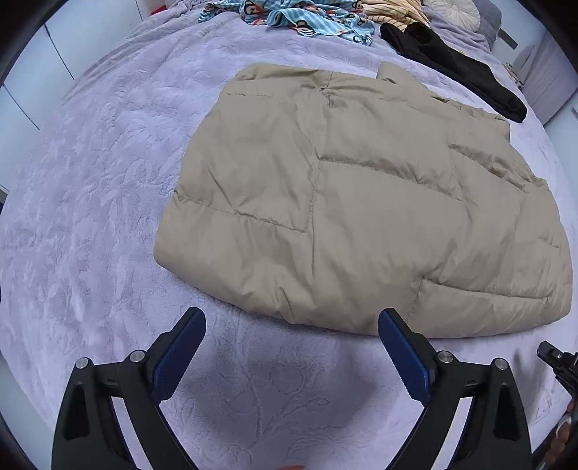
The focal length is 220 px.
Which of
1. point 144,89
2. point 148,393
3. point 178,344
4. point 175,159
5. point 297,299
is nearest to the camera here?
point 148,393

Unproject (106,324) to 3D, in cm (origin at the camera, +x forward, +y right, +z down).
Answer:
(14.4, -17.1, 7.4)

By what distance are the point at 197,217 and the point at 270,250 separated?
5.6 cm

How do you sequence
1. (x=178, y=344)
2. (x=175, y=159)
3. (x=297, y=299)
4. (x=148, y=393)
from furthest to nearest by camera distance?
1. (x=175, y=159)
2. (x=297, y=299)
3. (x=178, y=344)
4. (x=148, y=393)

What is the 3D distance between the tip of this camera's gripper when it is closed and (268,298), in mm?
13

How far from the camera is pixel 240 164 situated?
5.93 inches

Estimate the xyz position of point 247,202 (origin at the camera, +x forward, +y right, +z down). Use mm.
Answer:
(147, -29, -29)

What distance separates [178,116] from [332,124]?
196 mm

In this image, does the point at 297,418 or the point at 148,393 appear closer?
the point at 148,393

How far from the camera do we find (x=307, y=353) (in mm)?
148

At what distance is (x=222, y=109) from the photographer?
6.58 inches

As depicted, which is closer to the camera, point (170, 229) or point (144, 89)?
point (170, 229)

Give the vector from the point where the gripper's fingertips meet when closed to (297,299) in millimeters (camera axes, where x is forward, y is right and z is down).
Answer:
(-1, 5, -2)

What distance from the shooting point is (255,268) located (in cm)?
13.6

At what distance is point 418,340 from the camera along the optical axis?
0.245 ft

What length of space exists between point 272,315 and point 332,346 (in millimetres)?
54

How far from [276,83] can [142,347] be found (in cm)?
27.5

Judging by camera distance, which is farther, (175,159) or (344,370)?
(175,159)

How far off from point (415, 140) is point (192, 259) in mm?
192

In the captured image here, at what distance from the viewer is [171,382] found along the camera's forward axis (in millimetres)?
65

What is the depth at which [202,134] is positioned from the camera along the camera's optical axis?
0.161m

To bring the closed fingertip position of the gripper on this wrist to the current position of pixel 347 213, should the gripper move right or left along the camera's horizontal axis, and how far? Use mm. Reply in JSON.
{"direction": "right", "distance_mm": 36}

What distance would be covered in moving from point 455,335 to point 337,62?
1.313ft

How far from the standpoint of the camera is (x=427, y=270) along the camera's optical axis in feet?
0.386

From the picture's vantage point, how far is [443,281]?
0.116 meters

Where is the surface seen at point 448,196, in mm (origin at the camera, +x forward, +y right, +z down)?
(131, 118, -36)

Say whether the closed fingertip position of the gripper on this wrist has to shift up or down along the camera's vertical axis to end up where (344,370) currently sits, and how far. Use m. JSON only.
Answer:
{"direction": "down", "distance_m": 0.059}
